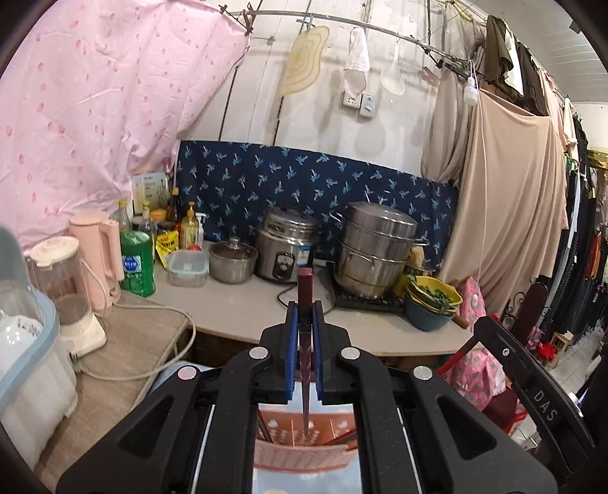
What's the range from the camera to the rice cooker at <285, 247>?
A) 26 cm B) 83 cm C) 14 cm D) 46 cm
Answer: B
The counter at <236, 312> is how far from the camera?
A) 67 cm B) 31 cm
Answer: A
Not the pixel distance, the real one: how far is the small lidded pot at <233, 260> from pixel <215, 304>?
A) 27 cm B) 11 cm C) 17 cm D) 7 cm
Answer: C
Find the depth of the green detergent jug at <137, 262>.
A) 15 cm B) 29 cm C) 54 cm
Answer: C
Pixel <215, 304> — depth?
A) 45 cm B) 103 cm C) 68 cm
Answer: C
Length of the straight line joining the green detergent jug at <137, 262> and pixel <195, 105>?
A) 77 cm B) 51 cm
Answer: A
